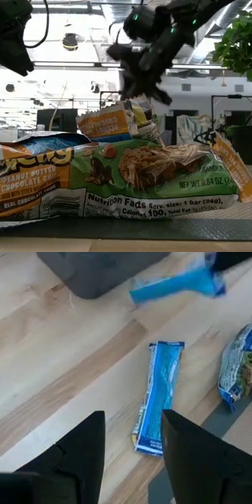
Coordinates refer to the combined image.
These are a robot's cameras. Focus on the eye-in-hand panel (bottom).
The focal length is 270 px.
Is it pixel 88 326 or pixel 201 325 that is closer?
pixel 88 326

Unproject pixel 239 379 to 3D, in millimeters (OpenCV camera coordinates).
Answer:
(126, 1, 309)

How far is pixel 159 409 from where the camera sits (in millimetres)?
283

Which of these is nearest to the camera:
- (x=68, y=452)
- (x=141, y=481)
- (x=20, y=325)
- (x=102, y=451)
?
(x=68, y=452)

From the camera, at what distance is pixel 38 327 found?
0.319 meters

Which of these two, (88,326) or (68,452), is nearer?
(68,452)

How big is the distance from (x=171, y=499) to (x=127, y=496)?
45mm

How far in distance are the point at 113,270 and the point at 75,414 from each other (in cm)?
17.4

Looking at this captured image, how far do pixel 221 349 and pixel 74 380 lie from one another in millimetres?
191

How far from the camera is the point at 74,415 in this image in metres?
0.286

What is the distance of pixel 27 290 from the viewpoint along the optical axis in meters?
0.337

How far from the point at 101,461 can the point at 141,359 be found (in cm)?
24.2

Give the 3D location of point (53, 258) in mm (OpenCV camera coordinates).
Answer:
(-89, -147, 325)

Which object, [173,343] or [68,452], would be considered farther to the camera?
[173,343]

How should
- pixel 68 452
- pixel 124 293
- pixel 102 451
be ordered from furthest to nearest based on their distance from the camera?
pixel 124 293 > pixel 102 451 > pixel 68 452

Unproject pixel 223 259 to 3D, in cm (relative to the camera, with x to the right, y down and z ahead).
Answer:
(8.2, -10.0, 23.2)

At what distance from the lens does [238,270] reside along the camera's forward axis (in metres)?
0.418

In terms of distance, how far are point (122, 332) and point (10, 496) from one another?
312 millimetres

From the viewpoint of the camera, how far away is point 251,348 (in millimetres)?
336

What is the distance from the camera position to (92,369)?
31.0 cm

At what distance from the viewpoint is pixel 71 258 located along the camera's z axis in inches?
11.44

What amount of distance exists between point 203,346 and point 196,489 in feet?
0.971

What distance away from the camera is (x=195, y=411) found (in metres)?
0.312
